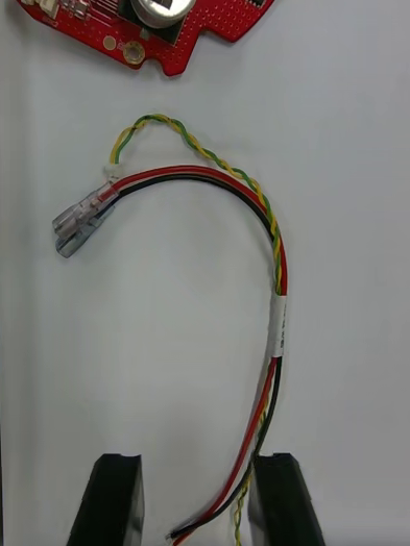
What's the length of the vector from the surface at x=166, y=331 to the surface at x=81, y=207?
About 2.0 inches

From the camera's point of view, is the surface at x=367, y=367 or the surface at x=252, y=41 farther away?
The surface at x=367, y=367

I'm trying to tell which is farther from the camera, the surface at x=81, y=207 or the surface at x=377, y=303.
The surface at x=377, y=303

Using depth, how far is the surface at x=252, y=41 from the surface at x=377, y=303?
About 3.9 inches

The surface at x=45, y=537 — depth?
About 6.6 inches

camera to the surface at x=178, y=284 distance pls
About 5.5 inches

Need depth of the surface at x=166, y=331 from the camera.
About 5.7 inches

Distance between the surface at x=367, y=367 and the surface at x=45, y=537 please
About 5.8 inches

